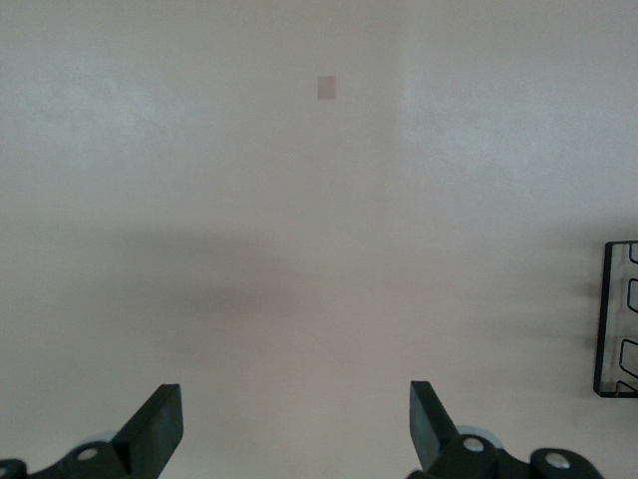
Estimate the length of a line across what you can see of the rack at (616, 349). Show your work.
Actual span ≈ 22.6 cm
Opposite edges: (615, 241), (615, 396)
Span in pixels = 396 - 241 = 155 px
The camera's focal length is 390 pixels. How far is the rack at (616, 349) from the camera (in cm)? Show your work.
Depth = focal length × actual span / span in pixels = 390 × 22.6 / 155 = 56.9 cm
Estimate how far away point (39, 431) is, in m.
0.623
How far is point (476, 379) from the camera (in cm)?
56.8
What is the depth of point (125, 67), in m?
0.525
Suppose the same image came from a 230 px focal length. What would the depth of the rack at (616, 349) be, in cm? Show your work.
Depth = focal length × actual span / span in pixels = 230 × 22.6 / 155 = 33.5 cm
